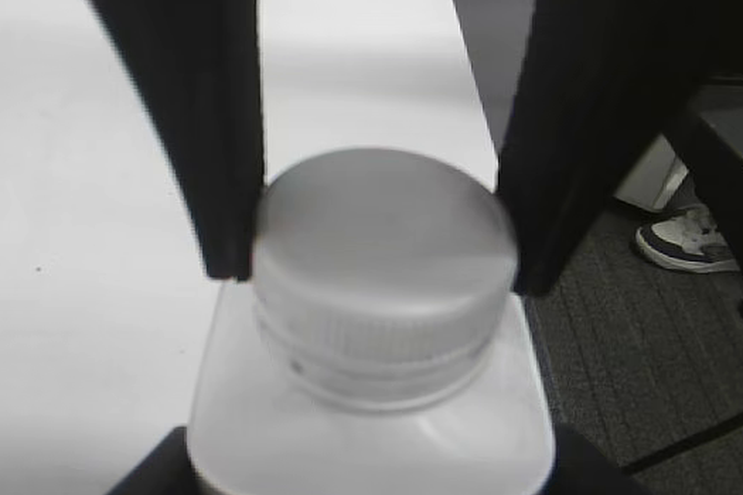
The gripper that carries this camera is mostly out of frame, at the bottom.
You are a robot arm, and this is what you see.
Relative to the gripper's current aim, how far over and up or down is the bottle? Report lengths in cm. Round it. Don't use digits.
Zero centimetres left; two centimetres up

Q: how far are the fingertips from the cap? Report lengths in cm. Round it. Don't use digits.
Five centimetres

